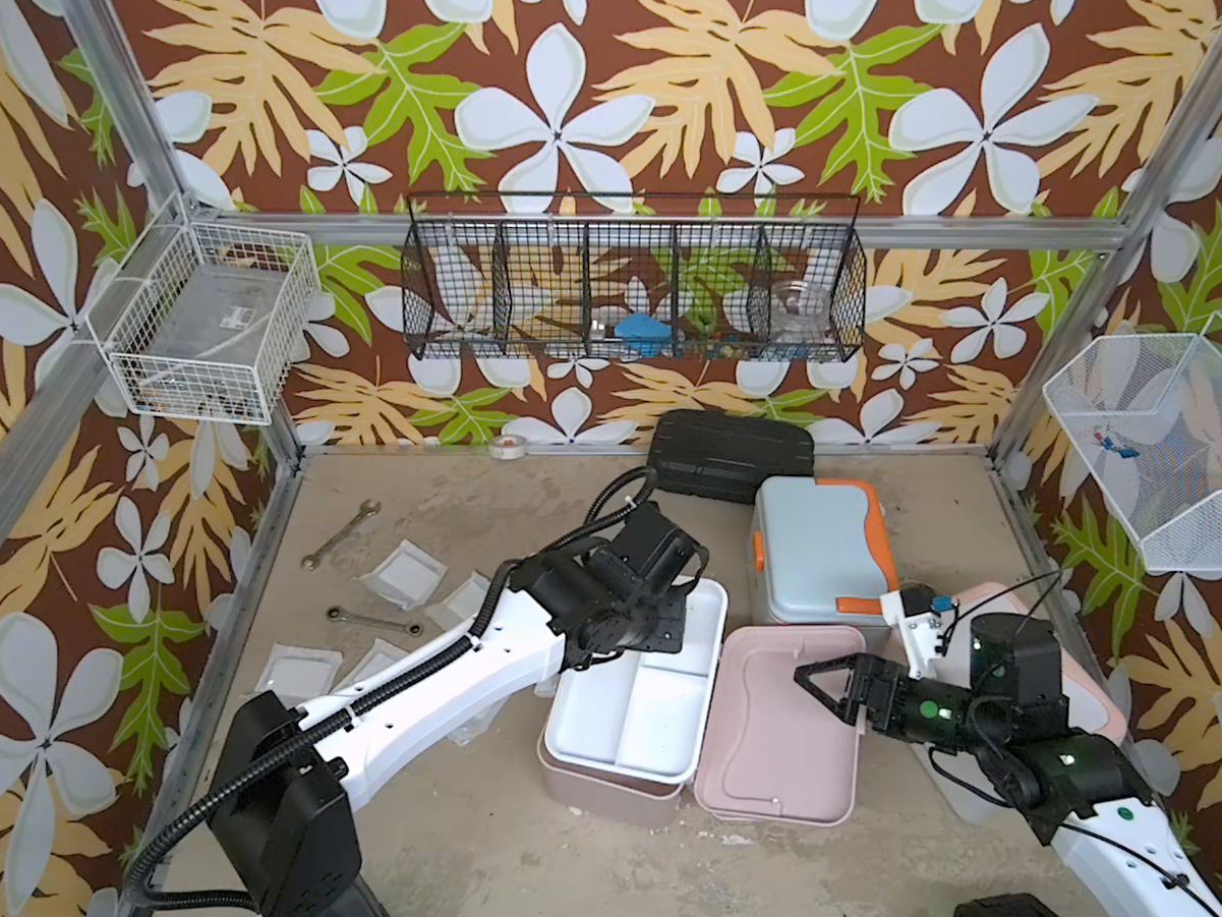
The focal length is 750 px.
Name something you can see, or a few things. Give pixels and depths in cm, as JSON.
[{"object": "white wire basket", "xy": [202, 332], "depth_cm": 86.6}, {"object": "silver open-end wrench", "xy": [366, 507], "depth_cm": 115.6}, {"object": "blue item in black basket", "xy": [646, 336], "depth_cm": 96.4}, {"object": "silver ratchet wrench", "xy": [337, 614], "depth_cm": 103.1}, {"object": "black hard case", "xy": [728, 454], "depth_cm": 112.1}]
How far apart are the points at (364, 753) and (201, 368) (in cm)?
52.2
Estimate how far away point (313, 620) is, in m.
1.030
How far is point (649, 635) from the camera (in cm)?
70.6
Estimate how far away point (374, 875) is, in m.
0.826
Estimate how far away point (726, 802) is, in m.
0.750
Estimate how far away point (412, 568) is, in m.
1.084
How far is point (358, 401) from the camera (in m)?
1.203
